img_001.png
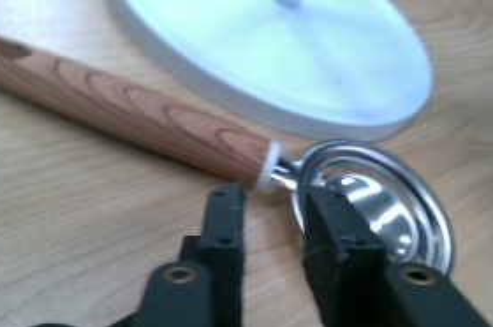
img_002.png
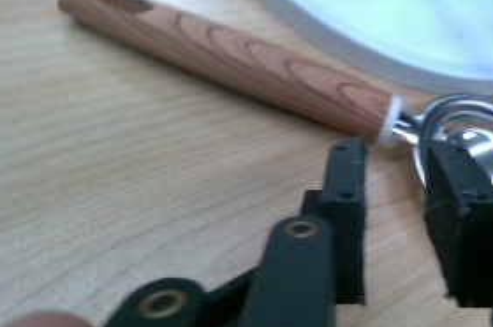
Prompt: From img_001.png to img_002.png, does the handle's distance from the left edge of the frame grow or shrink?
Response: grow

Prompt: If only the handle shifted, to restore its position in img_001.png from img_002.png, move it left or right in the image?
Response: left

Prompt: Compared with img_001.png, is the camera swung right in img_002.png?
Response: no

